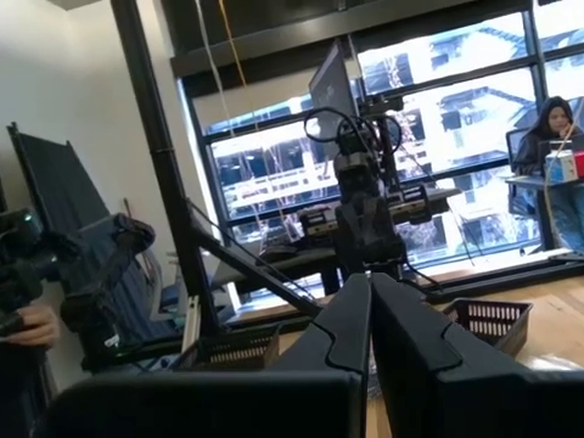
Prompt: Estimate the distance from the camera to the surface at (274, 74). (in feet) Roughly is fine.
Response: 11

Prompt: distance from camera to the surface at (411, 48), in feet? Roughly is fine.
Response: 11

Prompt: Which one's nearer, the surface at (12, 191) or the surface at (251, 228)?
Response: surface at (12, 191)

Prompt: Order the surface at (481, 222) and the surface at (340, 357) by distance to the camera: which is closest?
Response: surface at (340, 357)

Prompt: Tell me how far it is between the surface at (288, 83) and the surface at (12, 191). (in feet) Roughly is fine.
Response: 7

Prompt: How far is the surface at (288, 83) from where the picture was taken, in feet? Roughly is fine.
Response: 11

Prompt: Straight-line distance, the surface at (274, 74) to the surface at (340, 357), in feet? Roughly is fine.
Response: 12

